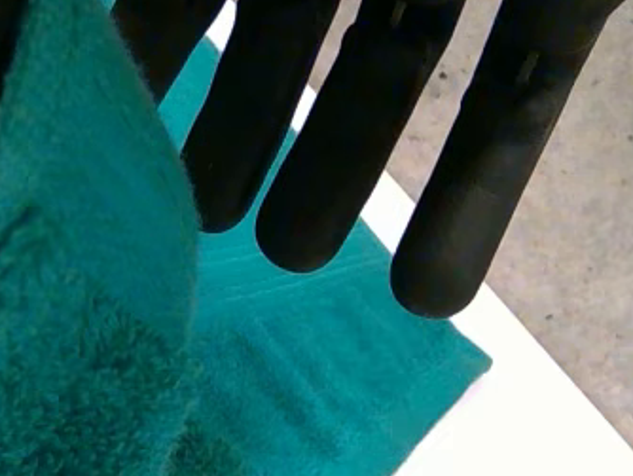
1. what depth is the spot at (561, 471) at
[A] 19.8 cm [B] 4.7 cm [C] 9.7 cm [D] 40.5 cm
D
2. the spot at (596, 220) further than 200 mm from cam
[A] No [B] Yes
B
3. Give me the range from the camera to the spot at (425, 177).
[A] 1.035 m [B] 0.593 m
B
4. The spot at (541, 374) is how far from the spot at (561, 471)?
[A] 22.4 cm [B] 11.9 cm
B
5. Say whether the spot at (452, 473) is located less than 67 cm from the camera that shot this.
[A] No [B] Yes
B
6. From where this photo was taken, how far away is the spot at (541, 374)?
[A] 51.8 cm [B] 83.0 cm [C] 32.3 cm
A
